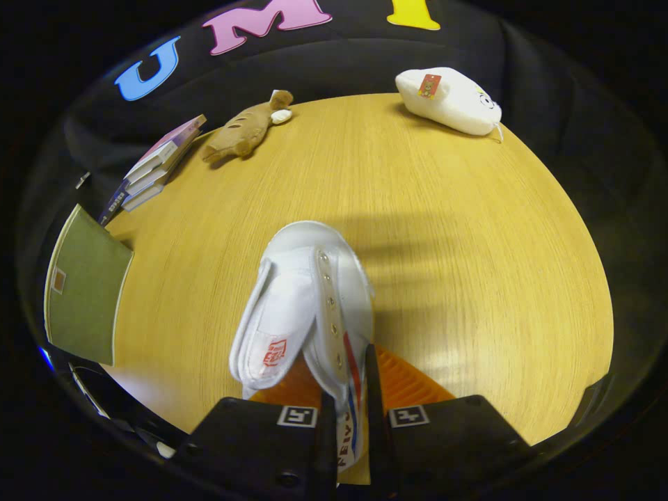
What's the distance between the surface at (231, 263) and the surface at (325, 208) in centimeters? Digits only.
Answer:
13.0
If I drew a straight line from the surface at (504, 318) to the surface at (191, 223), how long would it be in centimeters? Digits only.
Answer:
42.2
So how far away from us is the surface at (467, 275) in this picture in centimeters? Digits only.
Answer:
17.8
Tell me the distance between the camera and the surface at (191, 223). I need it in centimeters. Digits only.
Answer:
30.8
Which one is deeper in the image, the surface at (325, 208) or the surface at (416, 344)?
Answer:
surface at (325, 208)
